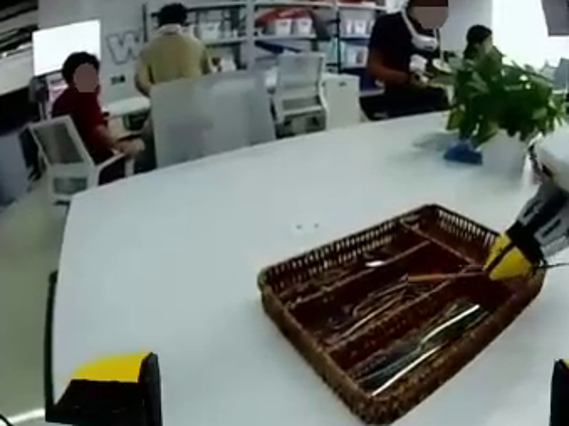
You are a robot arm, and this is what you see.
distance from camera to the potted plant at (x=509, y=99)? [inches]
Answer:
27.3 inches
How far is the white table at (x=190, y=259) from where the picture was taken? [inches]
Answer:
21.9 inches
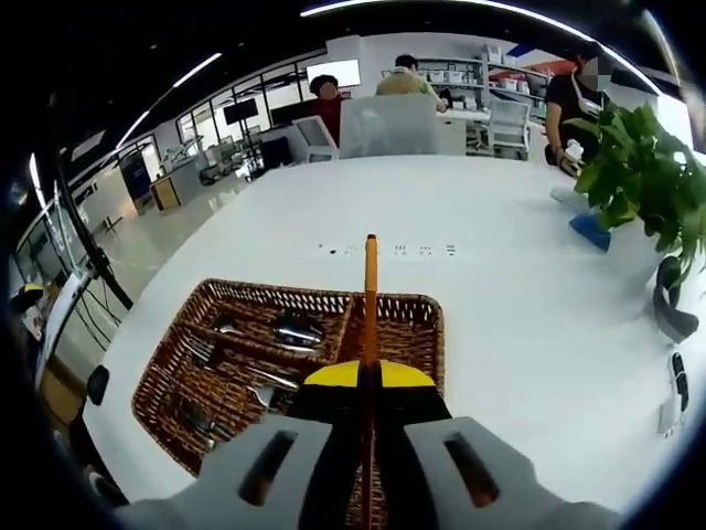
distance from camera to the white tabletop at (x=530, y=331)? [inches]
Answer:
9.1 inches
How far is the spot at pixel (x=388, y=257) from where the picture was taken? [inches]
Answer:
14.8 inches
